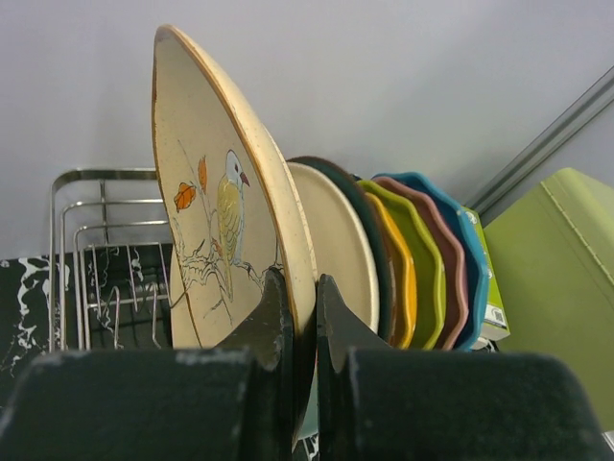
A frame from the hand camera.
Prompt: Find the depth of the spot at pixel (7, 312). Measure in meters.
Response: 0.318 meters

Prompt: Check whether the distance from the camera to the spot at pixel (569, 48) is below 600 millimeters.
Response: Yes

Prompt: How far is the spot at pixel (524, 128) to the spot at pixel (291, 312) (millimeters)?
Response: 565 millimeters

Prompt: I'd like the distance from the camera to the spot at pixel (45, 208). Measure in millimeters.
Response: 315 millimeters

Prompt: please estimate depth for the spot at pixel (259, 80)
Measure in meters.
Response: 0.296 meters

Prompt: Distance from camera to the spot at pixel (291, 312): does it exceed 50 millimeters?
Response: Yes

